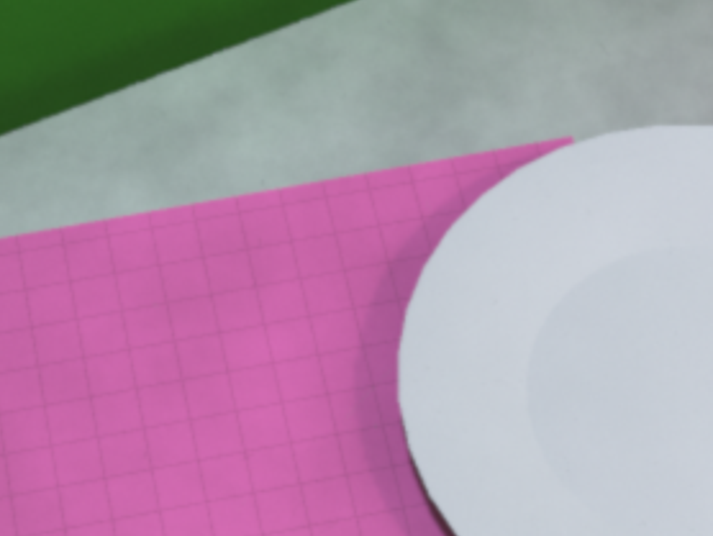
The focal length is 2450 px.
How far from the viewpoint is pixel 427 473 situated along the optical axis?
1044mm

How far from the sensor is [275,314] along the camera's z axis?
1109mm

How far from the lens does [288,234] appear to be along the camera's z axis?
1132 millimetres

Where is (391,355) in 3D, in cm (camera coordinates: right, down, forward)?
(1.6, 3.9, 109.7)

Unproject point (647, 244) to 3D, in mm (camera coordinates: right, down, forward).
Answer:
(133, -11, 1122)

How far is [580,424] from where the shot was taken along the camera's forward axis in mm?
1074

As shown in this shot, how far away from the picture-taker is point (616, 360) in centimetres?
109.1

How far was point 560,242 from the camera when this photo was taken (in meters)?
1.117

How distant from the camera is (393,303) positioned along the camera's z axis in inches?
43.76

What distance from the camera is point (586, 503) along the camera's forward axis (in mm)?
1053

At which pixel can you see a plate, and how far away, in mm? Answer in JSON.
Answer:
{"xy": [709, 393], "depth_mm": 1082}
